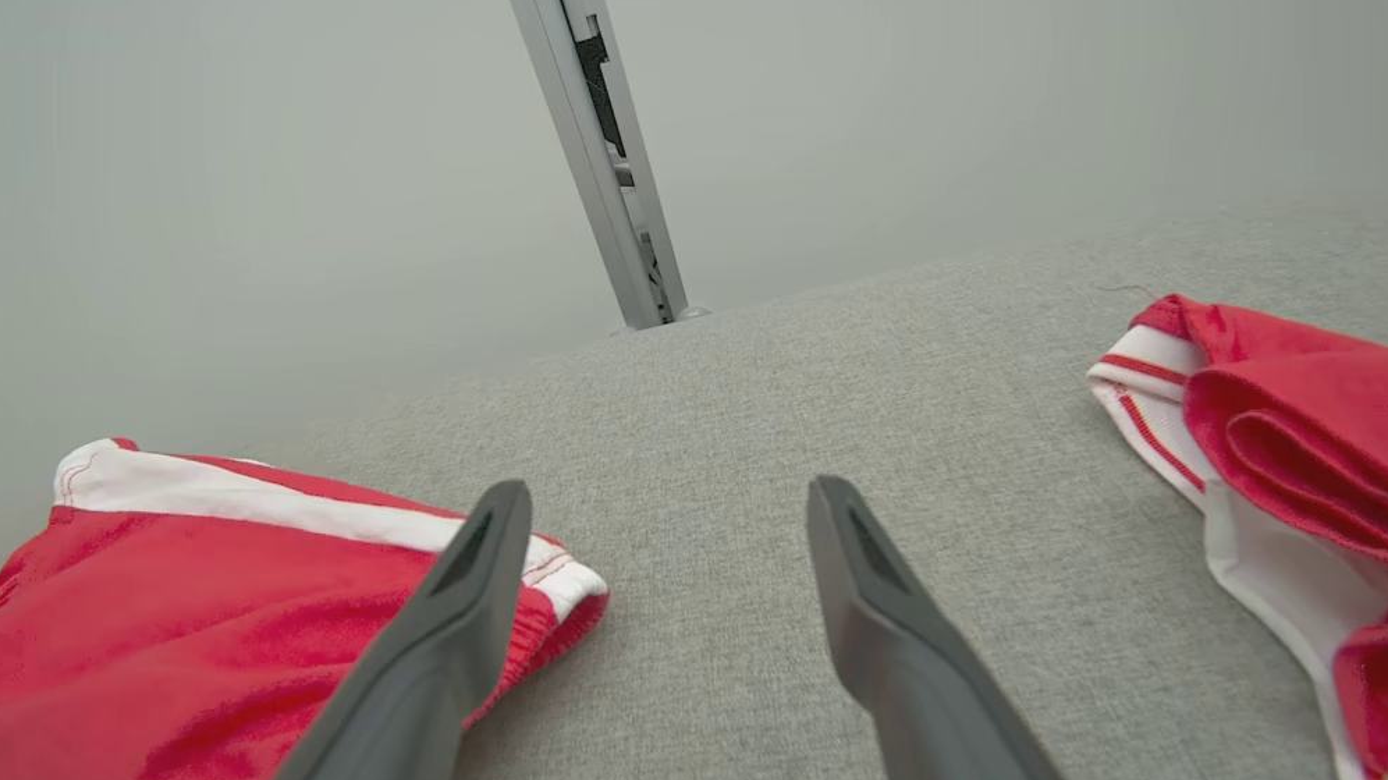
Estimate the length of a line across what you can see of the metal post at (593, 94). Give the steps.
True span: about 6.8 cm
Edge pixels: (550, 110), (626, 83)
Span in the image = sqrt((626 - 550)^2 + (110 - 83)^2) = 81 px
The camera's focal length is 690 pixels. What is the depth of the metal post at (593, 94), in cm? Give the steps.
Depth = focal length * true span / span in the image = 690 * 6.8 / 81 = 57.9 cm
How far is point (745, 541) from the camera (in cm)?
21.5
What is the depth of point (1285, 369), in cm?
14.4
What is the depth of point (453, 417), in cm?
35.0
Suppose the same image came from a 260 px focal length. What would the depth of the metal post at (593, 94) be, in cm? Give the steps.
Depth = focal length * true span / span in the image = 260 * 6.8 / 81 = 21.8 cm
